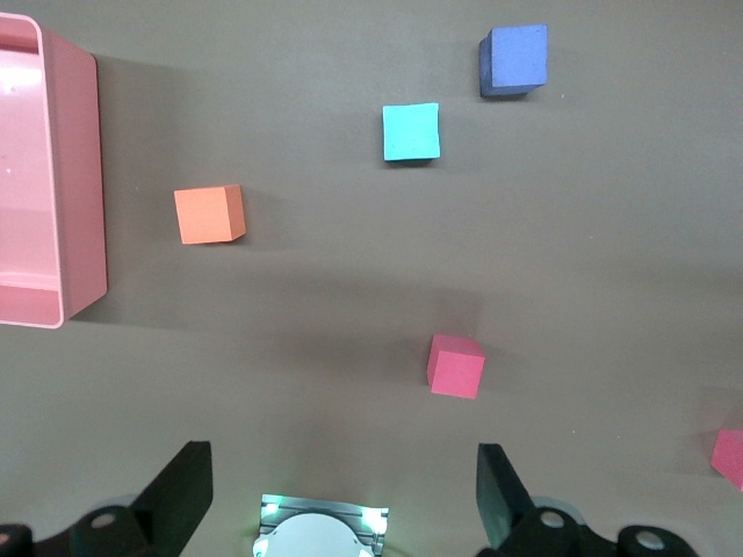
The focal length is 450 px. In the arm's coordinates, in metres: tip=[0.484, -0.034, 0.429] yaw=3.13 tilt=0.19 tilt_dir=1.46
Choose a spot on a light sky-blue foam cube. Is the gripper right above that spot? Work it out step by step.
Light sky-blue foam cube: pixel (411, 124)
Going straight down, the gripper lands at: (373, 238)
Error right in the picture ≈ 0.046 m
Error up in the picture ≈ 0.137 m
Picture right, in the arm's axes = (cos(yaw), sin(yaw)) = (cos(3.13), sin(3.13)) = (-1.000, 0.012)
Picture up, in the arm's axes = (-sin(yaw), cos(yaw)) = (-0.012, -1.000)
Move = error right · picture right + error up · picture up = 0.046 · (-1.000, 0.012) + 0.137 · (-0.012, -1.000) = (-0.048, -0.136) m
New position = tip + move = (0.484, -0.034) + (-0.048, -0.136) = (0.436, -0.170) m
Length of the move = √((-0.048)² + (-0.136)²) = 0.144 m
Lined up (within 0.02 m)? 0.144 ≥ 0.02, so no
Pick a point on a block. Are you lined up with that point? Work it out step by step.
Block: pixel (210, 211)
Going straight down, the gripper lands at: (373, 238)
Error right in the picture ≈ -0.185 m
Error up in the picture ≈ 0.046 m
Picture right, in the arm's axes = (cos(yaw), sin(yaw)) = (cos(3.13), sin(3.13)) = (-1.000, 0.012)
Picture up, in the arm's axes = (-sin(yaw), cos(yaw)) = (-0.012, -1.000)
Move = error right · picture right + error up · picture up = -0.185 · (-1.000, 0.012) + 0.046 · (-0.012, -1.000) = (0.184, -0.048) m
New position = tip + move = (0.484, -0.034) + (0.184, -0.048) = (0.668, -0.082) m
Length of the move = √(0.184² + (-0.048)²) = 0.190 m
Lined up (within 0.02 m)? 0.190 ≥ 0.02, so no
